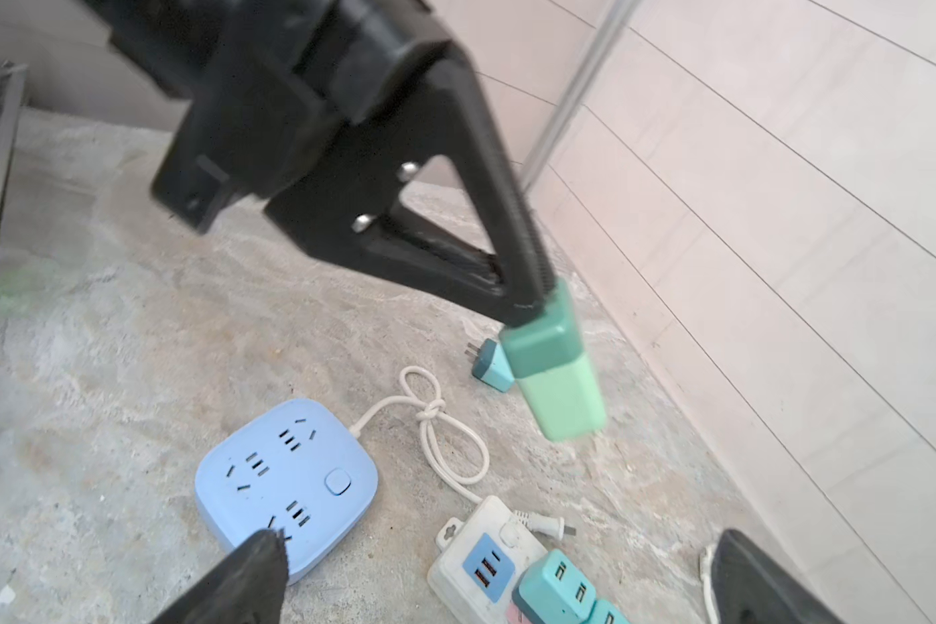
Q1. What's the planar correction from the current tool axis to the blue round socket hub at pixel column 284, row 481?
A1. 5.6 in left / 6.0 in down

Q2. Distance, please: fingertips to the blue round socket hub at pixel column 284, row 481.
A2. 10.3 in

